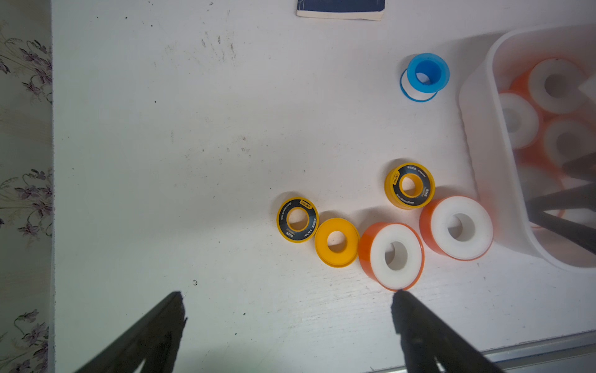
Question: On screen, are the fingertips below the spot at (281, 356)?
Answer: No.

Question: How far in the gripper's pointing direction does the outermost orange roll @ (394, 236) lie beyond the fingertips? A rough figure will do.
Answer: Approximately 13 centimetres.

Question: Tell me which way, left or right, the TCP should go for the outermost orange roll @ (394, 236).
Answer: Right.

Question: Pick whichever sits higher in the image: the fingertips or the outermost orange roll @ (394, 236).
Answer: The outermost orange roll @ (394, 236).

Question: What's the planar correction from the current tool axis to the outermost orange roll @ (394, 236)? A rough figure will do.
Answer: Right by 11 centimetres, down by 7 centimetres.

